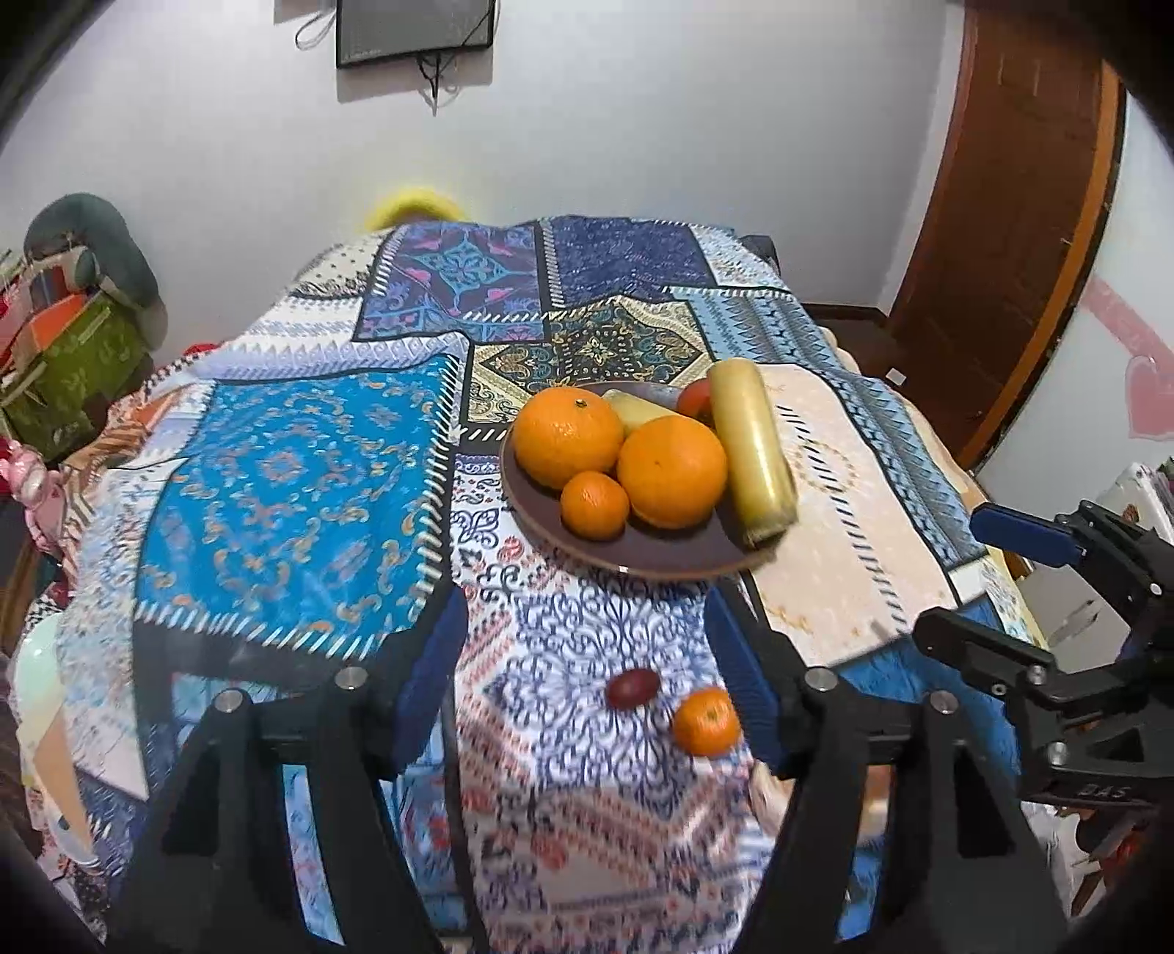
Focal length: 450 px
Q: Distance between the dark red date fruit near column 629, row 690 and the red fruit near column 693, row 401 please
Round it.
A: 20 cm.
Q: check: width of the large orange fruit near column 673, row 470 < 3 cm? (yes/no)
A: No.
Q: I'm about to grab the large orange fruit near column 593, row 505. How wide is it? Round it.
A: 4 cm.
